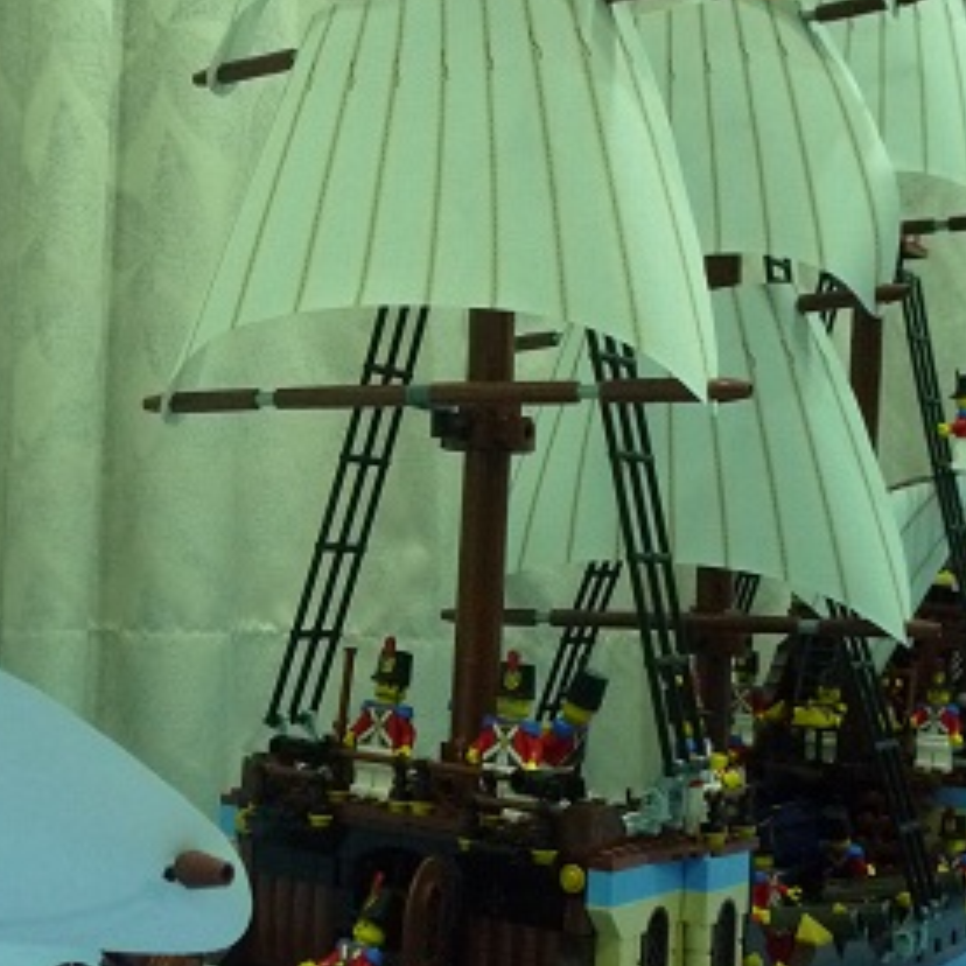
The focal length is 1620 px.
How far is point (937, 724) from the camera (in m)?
0.741
